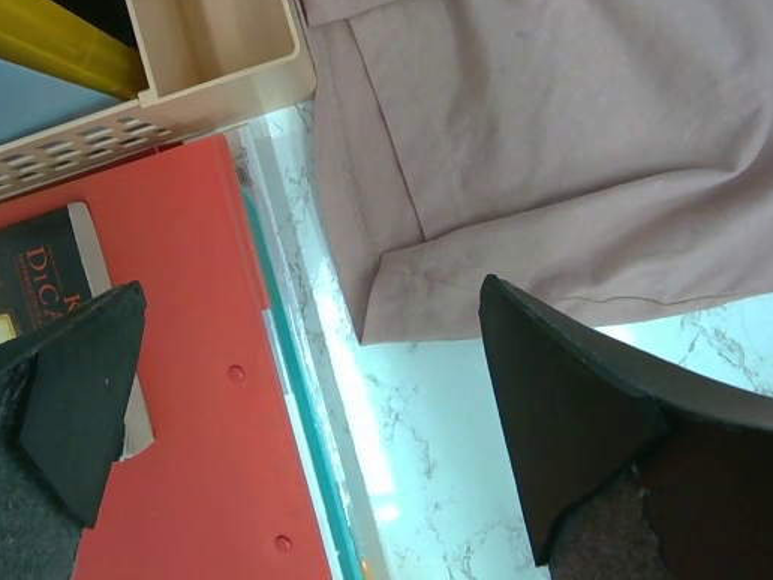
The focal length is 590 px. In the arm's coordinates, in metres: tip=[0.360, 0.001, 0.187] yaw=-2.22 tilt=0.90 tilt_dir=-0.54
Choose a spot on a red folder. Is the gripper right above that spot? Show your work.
Red folder: at (211, 504)
Going straight down, the gripper lands at: (357, 261)
Gap right in the image: about -0.072 m
Gap up in the image: about -0.121 m
Image right, in the arm's axes = (cos(yaw), sin(yaw)) = (cos(-2.22), sin(-2.22)) = (-0.605, -0.797)
Image up, in the arm's axes = (-sin(yaw), cos(yaw)) = (0.797, -0.605)
Move = gap right * image right + gap up * image up = -0.072 * (-0.605, -0.797) + (-0.121) * (0.797, -0.605) = (-0.053, 0.131) m
Target = tip + move = (0.360, 0.001) + (-0.053, 0.131) = (0.307, 0.132) m
Distance to move = sqrt((-0.053)^2 + 0.131^2) = 0.141 m
Lined up (within 0.02 m)? 0.141 >= 0.02, so no
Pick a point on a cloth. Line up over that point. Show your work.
Cloth: at (552, 111)
Going straight down, the gripper lands at: (357, 261)
Gap right in the image: about 0.102 m
Gap up in the image: about 0.077 m
Image right, in the arm's axes = (cos(yaw), sin(yaw)) = (cos(-2.22), sin(-2.22)) = (-0.605, -0.797)
Image up, in the arm's axes = (-sin(yaw), cos(yaw)) = (0.797, -0.605)
Move = gap right * image right + gap up * image up = 0.102 * (-0.605, -0.797) + 0.077 * (0.797, -0.605) = (0.000, -0.128) m
Target = tip + move = (0.360, 0.001) + (0.000, -0.128) = (0.360, -0.127) m
Distance to move = sqrt(0.000^2 + (-0.128)^2) = 0.128 m
Lined up before moving (within 0.02 m)? 0.128 >= 0.02, so no
